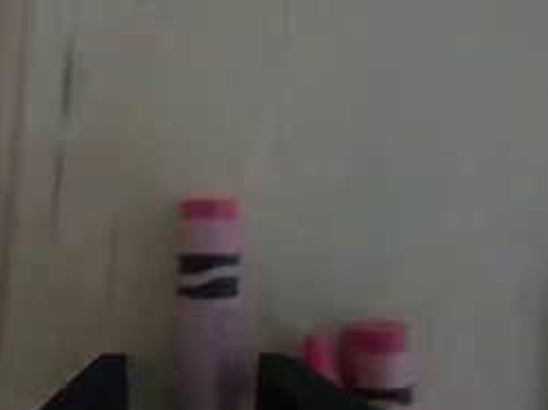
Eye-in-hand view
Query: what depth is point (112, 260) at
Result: about 105 mm
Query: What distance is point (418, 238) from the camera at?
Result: about 118 mm
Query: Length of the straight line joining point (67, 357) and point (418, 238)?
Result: about 57 mm
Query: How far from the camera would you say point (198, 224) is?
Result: about 107 mm
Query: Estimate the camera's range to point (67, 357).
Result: about 103 mm
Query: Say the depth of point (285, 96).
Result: about 112 mm
